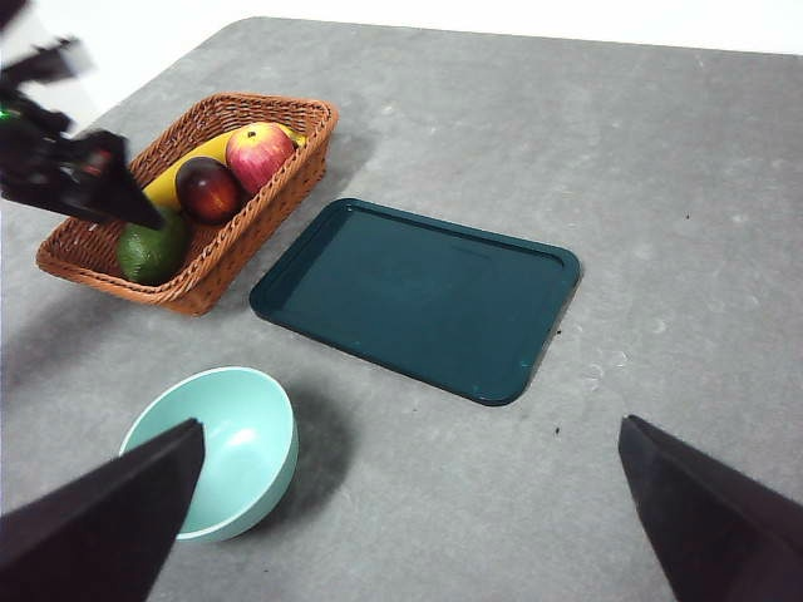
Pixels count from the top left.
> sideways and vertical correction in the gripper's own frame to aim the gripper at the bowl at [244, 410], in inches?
Move 5 inches to the left and 6 inches down.
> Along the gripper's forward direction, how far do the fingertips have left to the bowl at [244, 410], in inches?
That'd be 10 inches.
